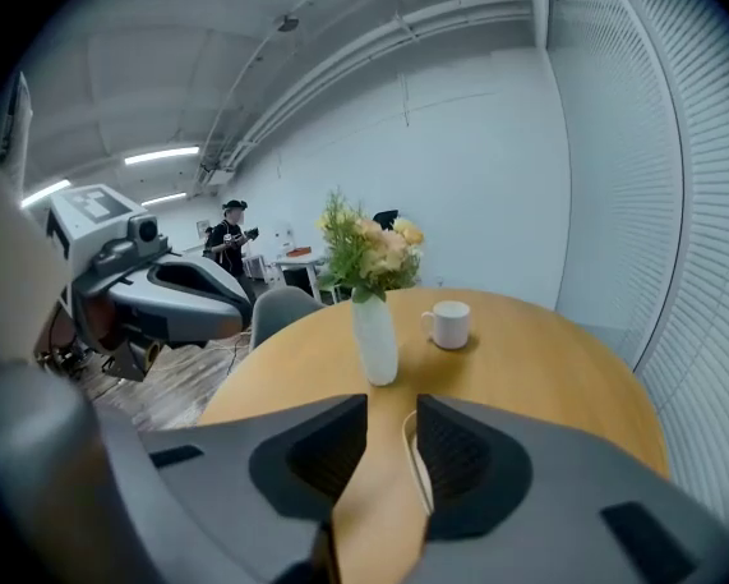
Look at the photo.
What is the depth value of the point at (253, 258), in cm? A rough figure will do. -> Approx. 442 centimeters
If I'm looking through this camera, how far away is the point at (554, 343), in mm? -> Approx. 361 millimeters
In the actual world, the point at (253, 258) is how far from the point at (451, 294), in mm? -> Approx. 4870 millimeters
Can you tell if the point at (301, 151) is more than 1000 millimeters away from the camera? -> Yes
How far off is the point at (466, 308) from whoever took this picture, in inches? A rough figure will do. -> Approx. 16 inches
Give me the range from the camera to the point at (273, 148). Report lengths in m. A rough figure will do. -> Approx. 2.99 meters
